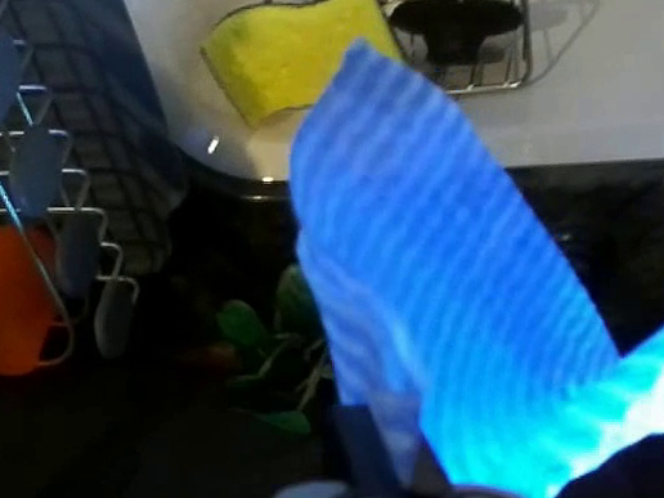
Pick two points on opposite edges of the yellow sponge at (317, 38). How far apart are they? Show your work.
Physical size ≈ 11.9 cm
Edge pixels: (219, 82), (381, 10)
Size in pixels = √((381 - 219)² + (82 - 10)²) = 177 px
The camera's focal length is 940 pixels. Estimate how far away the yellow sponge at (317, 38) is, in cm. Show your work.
Distance from the camera = focal length · physical size / size in pixels = 940 · 11.9 / 177 = 63.2 cm
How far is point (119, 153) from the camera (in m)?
0.617
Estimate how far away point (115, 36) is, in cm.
55.7
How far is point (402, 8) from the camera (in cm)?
59.0
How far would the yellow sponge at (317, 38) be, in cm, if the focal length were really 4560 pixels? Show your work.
Distance from the camera = focal length · physical size / size in pixels = 4560 · 11.9 / 177 = 306.6 cm
